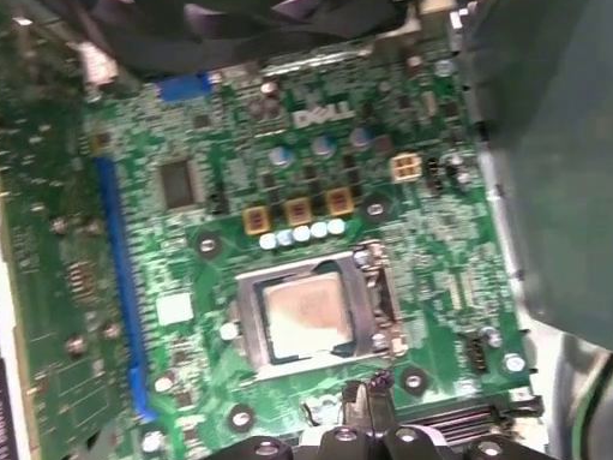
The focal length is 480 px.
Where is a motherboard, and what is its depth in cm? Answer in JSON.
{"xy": [234, 249], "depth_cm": 20.8}
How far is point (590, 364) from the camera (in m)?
0.207
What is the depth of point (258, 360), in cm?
20.1
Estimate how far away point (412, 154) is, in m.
0.201
